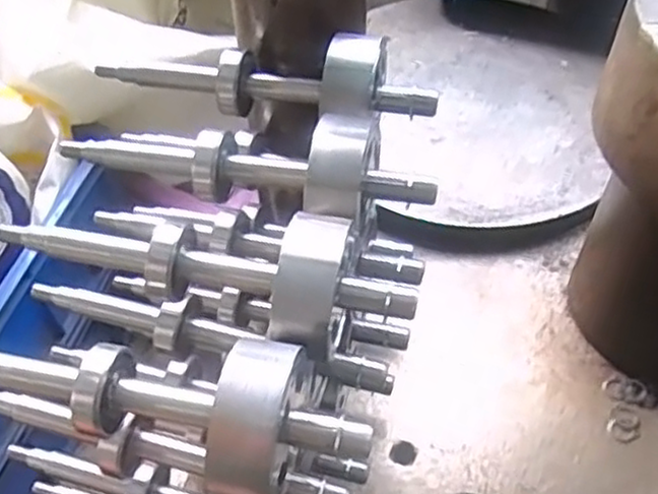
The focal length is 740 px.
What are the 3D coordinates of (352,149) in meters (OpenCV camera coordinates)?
(0.009, -0.037, 0.280)

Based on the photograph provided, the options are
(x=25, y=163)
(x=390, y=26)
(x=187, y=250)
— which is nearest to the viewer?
(x=187, y=250)

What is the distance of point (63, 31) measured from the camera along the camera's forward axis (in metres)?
0.763

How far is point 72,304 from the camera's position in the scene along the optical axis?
1.090 feet

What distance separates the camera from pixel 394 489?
1.358 feet

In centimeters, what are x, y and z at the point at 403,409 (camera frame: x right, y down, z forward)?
(4.4, 9.7, 44.5)

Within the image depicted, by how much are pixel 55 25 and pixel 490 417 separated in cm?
60.0

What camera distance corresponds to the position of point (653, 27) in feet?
1.011

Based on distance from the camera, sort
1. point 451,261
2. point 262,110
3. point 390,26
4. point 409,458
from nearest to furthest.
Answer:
point 262,110, point 409,458, point 451,261, point 390,26

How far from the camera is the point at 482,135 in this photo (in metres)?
0.558

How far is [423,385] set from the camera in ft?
1.490

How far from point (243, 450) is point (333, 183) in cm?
10.7

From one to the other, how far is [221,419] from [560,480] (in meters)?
0.265

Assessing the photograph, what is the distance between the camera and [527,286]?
49.7 centimetres

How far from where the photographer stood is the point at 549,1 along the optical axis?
2.074 ft

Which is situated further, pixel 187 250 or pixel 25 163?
pixel 25 163

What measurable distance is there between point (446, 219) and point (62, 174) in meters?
0.461

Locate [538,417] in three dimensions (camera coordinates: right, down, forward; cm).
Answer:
(12.3, 10.0, 44.2)

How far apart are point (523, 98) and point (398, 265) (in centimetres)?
30.3

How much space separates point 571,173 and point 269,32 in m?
0.273

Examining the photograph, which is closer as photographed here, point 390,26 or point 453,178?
point 453,178

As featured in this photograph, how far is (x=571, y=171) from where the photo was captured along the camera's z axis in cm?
53.1

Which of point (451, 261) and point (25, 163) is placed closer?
point (451, 261)
